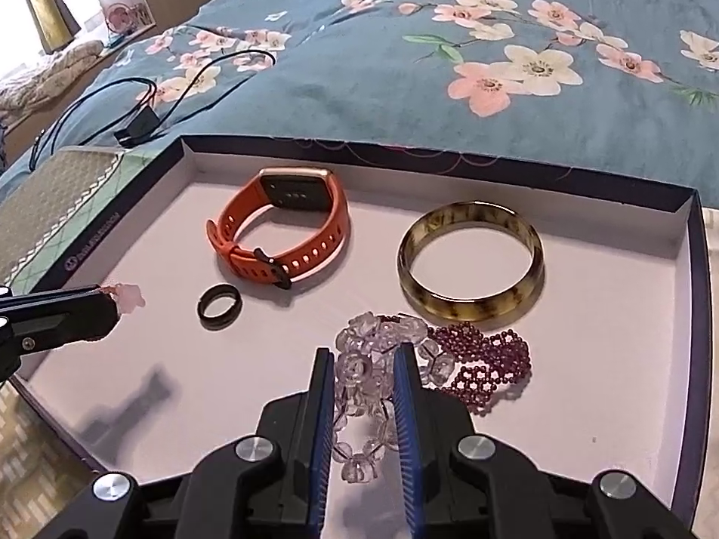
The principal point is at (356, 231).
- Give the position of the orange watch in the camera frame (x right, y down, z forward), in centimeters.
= (-2.8, -2.9, 23.3)
